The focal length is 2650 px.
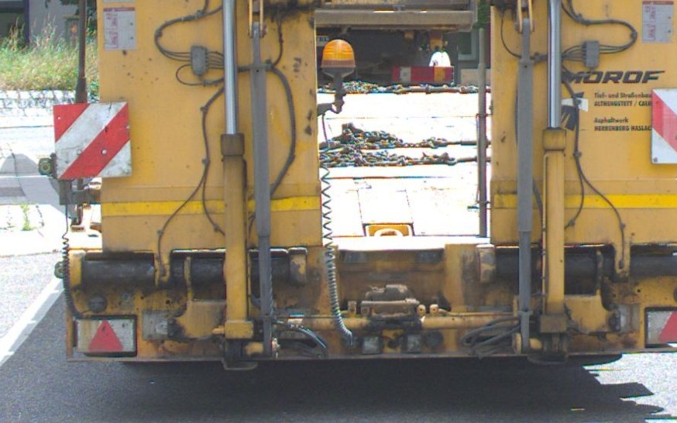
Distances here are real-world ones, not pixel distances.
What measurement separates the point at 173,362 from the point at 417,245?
1.07m

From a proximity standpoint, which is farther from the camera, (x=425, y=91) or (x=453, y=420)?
(x=425, y=91)

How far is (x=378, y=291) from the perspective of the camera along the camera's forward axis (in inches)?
405

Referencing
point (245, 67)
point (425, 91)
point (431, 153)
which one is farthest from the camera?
point (425, 91)

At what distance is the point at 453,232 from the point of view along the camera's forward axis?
10.6 m

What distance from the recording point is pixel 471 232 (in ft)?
34.6

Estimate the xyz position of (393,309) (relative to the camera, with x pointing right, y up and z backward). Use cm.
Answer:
(21, -37, -1014)

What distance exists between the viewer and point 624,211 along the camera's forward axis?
1001 centimetres

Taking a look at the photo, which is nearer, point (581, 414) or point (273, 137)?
point (273, 137)

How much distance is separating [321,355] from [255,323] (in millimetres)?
419

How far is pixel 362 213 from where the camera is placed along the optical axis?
10774 millimetres

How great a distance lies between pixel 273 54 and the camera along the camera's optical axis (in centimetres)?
982

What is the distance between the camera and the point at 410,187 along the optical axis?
458 inches

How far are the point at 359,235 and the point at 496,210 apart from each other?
809 mm

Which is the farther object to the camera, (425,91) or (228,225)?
(425,91)

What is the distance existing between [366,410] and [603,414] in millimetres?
979

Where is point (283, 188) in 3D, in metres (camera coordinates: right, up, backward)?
(-0.21, 0.09, -9.86)

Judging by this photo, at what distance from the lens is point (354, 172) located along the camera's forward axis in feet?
40.4

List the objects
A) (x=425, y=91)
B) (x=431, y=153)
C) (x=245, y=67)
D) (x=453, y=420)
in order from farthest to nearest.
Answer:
1. (x=425, y=91)
2. (x=431, y=153)
3. (x=453, y=420)
4. (x=245, y=67)

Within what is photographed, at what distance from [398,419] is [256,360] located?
0.95 meters

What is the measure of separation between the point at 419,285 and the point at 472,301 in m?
0.22

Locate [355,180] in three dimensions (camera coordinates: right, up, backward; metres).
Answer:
(0.08, 0.14, -12.10)

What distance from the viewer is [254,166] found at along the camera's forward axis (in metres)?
9.86
